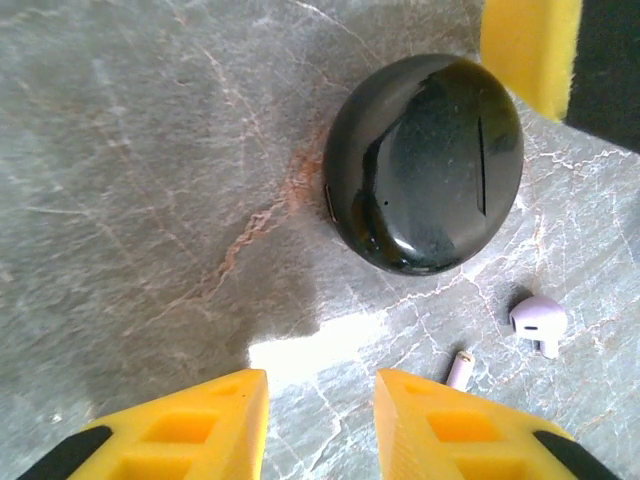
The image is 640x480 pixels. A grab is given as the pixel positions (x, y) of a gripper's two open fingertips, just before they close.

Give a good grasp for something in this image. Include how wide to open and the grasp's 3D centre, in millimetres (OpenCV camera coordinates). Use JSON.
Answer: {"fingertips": [[499, 362], [554, 263]], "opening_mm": 38, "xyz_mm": [72, 25, 133]}

